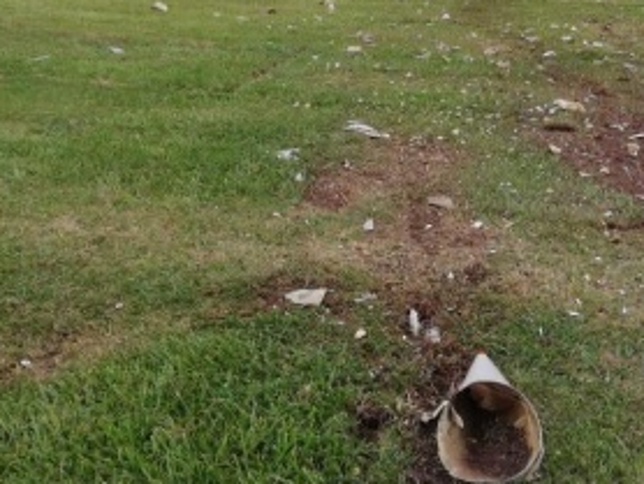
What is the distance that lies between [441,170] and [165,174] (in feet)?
3.90

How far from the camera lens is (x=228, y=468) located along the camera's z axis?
8.12 feet

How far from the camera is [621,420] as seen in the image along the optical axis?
2.63 metres

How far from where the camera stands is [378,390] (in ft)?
8.99

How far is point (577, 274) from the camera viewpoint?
3.44 metres

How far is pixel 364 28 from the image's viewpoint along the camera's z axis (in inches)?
347

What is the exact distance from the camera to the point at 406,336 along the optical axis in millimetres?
3003

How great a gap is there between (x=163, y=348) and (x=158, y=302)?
0.33 meters

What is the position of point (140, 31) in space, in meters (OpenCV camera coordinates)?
(-1.44, -1.67, 8.27)

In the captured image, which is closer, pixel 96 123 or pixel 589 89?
pixel 96 123

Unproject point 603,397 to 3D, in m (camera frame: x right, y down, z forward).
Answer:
(0.73, 0.40, 2.73)

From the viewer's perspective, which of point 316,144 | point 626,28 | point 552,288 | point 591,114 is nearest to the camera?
point 552,288

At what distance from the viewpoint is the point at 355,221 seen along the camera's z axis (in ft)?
12.8

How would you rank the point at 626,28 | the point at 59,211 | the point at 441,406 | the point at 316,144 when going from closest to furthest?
the point at 441,406 → the point at 59,211 → the point at 316,144 → the point at 626,28

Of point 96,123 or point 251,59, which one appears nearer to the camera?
point 96,123

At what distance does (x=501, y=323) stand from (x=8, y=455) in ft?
4.59

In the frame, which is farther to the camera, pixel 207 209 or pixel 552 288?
pixel 207 209

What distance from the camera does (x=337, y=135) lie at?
5101mm

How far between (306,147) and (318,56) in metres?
2.62

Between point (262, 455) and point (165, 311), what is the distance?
78 centimetres

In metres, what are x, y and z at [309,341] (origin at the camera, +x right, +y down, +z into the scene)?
(-0.03, 0.27, 2.96)

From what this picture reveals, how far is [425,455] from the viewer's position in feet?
8.26

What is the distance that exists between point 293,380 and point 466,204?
1.56 meters
